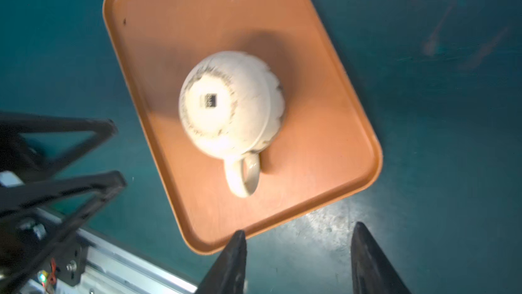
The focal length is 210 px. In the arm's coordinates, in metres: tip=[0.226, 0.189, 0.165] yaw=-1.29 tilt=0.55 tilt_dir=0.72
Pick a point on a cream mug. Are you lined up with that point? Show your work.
Cream mug: pixel (231, 107)
Going straight down, the gripper lands at: (319, 168)
Gap right in the image ≈ -0.065 m
Gap up in the image ≈ 0.060 m
Image right, in the arm's axes = (cos(yaw), sin(yaw)) = (cos(-1.29), sin(-1.29)) = (0.277, -0.961)
Image up, in the arm's axes = (-sin(yaw), cos(yaw)) = (0.961, 0.277)
Move = gap right * image right + gap up * image up = -0.065 * (0.277, -0.961) + 0.060 * (0.961, 0.277) = (0.040, 0.079) m
Target = tip + move = (0.226, 0.189) + (0.040, 0.079) = (0.266, 0.268) m
Distance to move = sqrt(0.040^2 + 0.079^2) = 0.089 m
Lined up (within 0.02 m)? 0.089 >= 0.02, so no
